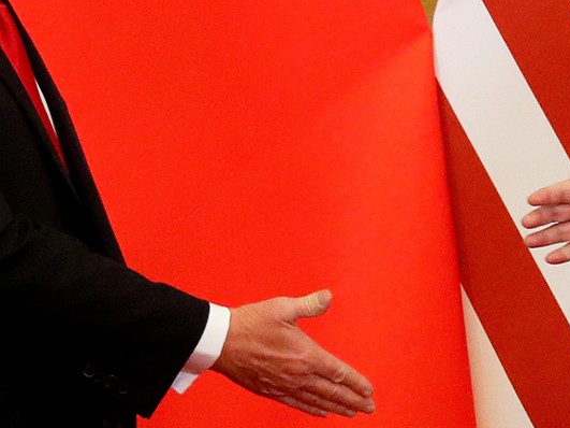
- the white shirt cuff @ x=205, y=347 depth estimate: 1.53 metres
